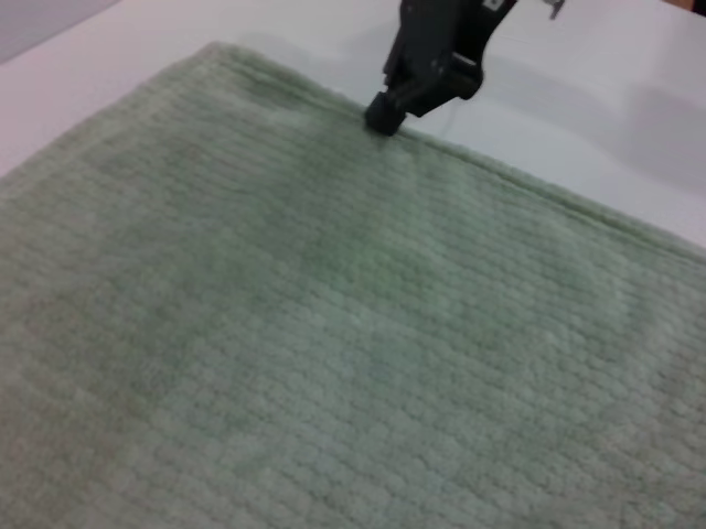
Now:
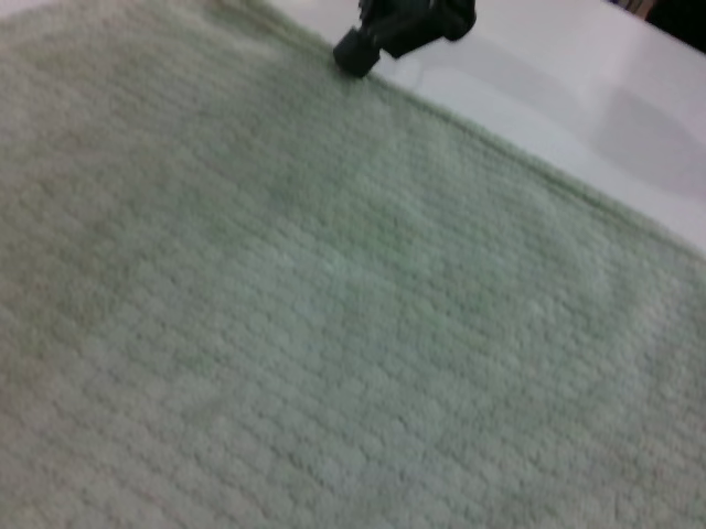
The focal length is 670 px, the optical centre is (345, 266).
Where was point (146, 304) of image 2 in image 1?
[201, 376]
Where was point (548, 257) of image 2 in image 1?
[564, 285]
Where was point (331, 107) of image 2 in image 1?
[355, 165]
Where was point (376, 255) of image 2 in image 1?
[399, 304]
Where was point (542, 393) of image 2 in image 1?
[554, 421]
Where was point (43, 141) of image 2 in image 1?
[111, 240]
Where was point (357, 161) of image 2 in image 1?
[381, 214]
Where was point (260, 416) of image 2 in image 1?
[299, 465]
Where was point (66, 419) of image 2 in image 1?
[143, 481]
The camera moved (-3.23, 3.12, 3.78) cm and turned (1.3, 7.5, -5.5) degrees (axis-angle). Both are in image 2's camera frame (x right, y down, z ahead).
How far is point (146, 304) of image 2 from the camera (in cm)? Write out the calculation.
In image 1: (201, 376)
Lens distortion: small
Without the rotation = (201, 376) rotated by (-1.3, -7.5, 5.5) degrees = (94, 377)
Disparity in y = 377 - 304 = 73 px
Pixels from centre = 377 - 266 = 111 px
Depth = (focal length * move down - pixels from centre * move ahead) / disparity = (670 * 3.12 - 111 * 3.78) / 73 = (2090.4 - 419.58) / 73 = 1670.82 / 73 = 22.9 cm
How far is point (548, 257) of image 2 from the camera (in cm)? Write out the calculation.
In image 1: (564, 285)
Lens distortion: small
Without the rotation = (564, 285) rotated by (-1.3, -7.5, 5.5) degrees = (467, 315)
Disparity in x = 467 - 548 = -81 px
Pixels from centre = 467 - 345 = 122 px
Depth = (focal length * move right - pixels from centre * move ahead) / disparity = (670 * (-3.23) - 122 * 3.78) / (-81) = (-2164.1 - 461.16) / (-81) = -2625.26 / (-81) = 32.4 cm
